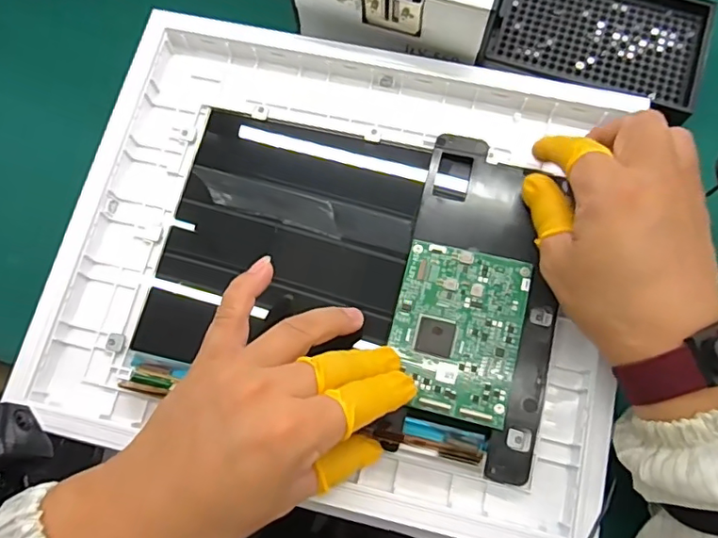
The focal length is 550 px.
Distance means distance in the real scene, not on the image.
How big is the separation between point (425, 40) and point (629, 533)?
30.8 cm

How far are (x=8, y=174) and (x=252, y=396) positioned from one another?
52.6 centimetres

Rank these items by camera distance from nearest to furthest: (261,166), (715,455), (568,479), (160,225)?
(715,455), (568,479), (160,225), (261,166)

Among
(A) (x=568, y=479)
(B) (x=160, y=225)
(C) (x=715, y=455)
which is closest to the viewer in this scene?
(C) (x=715, y=455)

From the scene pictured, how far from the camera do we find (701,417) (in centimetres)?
24.0

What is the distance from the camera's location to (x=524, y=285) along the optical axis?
31.2 centimetres

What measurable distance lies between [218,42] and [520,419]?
0.30 metres

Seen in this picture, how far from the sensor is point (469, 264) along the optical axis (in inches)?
12.46

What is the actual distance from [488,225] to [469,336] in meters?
0.07

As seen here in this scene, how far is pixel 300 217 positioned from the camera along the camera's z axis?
106.5 cm

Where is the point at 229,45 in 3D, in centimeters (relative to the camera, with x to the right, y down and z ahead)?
(-8.5, -14.6, 36.5)

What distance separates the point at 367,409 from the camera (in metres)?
0.25

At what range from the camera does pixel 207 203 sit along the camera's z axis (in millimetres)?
1051

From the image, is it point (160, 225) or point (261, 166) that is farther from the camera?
point (261, 166)

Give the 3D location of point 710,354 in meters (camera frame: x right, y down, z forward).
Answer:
(0.151, 0.037, 0.235)

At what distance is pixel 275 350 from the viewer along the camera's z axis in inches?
10.00

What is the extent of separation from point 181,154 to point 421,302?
18.0 cm

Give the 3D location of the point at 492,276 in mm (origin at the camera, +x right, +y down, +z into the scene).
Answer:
(76, 5, 313)

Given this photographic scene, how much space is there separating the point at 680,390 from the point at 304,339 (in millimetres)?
173

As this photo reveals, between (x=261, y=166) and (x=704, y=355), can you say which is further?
(x=261, y=166)

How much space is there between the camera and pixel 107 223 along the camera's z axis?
34.1 centimetres

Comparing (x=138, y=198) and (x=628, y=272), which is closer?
(x=628, y=272)

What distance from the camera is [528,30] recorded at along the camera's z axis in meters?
0.39
